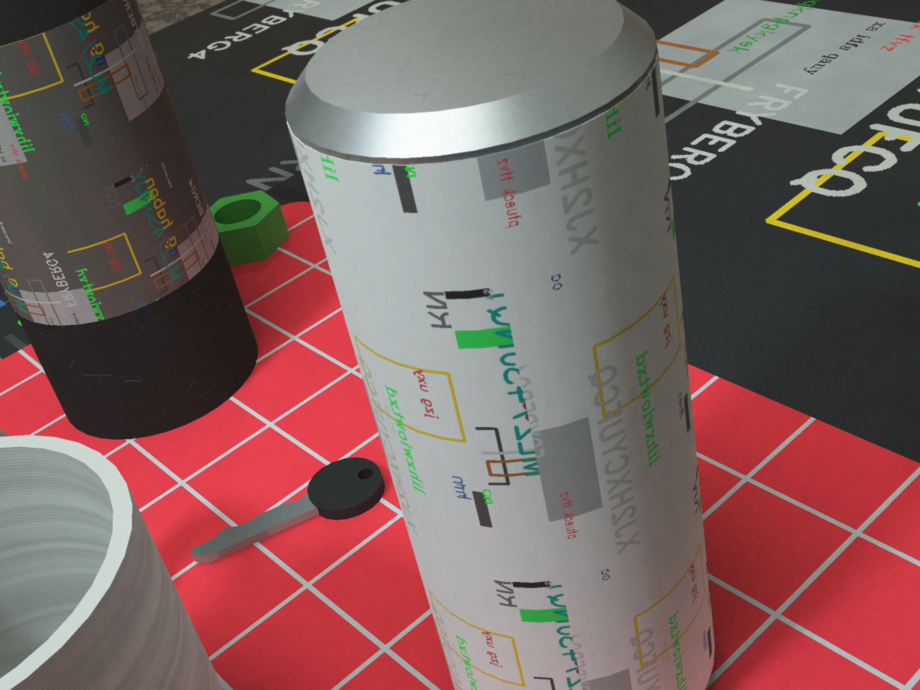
Input: distance from camera to the key seen at column 323, row 498 in centimetres?
Output: I'd say 29.2cm.
Input: What depth does the camera see the can seen at column 520, row 330 at in centimetres?
Output: The can seen at column 520, row 330 sits about 16.1cm away.
Input: Assess if the nut seen at column 249, row 226 is at a larger distance from the camera than the point at column 149, row 614. (yes/no)
Output: Yes.
Input: Range to the point at column 516, row 612 in centimetres?
Output: Close to 19.5cm.
